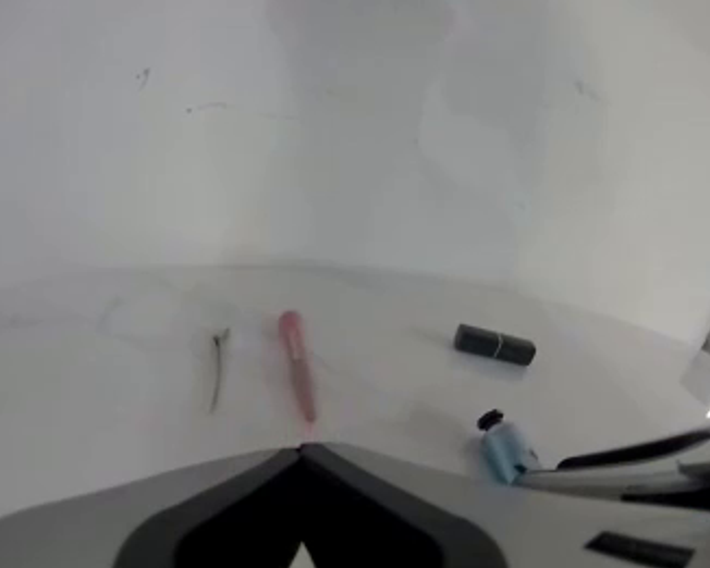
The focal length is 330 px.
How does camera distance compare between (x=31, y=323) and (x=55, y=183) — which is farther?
(x=55, y=183)

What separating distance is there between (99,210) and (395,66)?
15.04 inches

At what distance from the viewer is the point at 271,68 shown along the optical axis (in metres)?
0.310

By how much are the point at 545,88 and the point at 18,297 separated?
66.1 centimetres

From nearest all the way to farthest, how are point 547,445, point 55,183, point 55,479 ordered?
point 55,479 < point 547,445 < point 55,183

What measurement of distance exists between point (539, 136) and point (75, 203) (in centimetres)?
59.8

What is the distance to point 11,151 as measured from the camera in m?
0.241

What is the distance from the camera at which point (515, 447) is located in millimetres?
174

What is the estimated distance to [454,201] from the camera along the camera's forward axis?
423 millimetres

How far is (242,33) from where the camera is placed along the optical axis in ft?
0.943

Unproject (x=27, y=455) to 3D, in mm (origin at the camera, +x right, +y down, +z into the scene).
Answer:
(-159, 89, 101)

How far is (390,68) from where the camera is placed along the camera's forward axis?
1.129 feet

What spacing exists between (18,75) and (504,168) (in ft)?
2.014

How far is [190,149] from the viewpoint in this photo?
314 millimetres

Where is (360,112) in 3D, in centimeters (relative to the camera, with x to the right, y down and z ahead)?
(1.2, -19.5, 35.4)

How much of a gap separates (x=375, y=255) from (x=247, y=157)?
0.197 m

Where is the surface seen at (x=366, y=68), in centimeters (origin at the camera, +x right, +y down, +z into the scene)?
(2.2, -24.1, 33.7)

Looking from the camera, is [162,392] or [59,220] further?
[59,220]

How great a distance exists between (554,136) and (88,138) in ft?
1.944

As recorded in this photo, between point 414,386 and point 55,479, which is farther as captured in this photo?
point 414,386

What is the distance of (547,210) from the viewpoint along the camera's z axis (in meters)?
0.461

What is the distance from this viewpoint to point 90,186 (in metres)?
0.289

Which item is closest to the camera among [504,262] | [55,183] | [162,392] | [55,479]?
[55,479]
